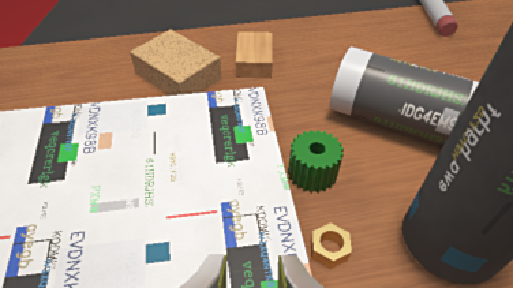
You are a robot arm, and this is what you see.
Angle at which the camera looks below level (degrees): 47
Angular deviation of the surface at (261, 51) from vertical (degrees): 90
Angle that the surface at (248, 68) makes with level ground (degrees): 87
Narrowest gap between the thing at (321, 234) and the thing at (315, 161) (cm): 2.7
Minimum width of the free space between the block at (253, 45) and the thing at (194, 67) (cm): 1.1
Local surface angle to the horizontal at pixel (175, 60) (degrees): 0
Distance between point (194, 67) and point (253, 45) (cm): 5.5
